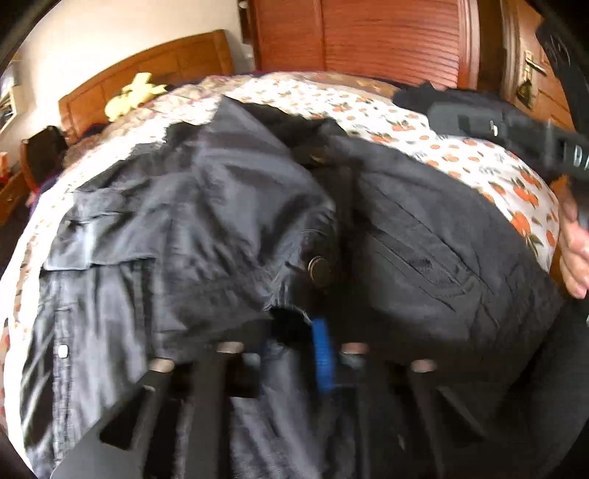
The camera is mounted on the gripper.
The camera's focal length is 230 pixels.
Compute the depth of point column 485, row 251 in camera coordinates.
about 12.3 cm
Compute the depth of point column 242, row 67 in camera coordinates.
about 148.9 cm
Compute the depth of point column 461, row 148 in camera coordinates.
about 25.5 cm
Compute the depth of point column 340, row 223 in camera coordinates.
about 14.8 cm
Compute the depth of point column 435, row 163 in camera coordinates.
about 25.3 cm
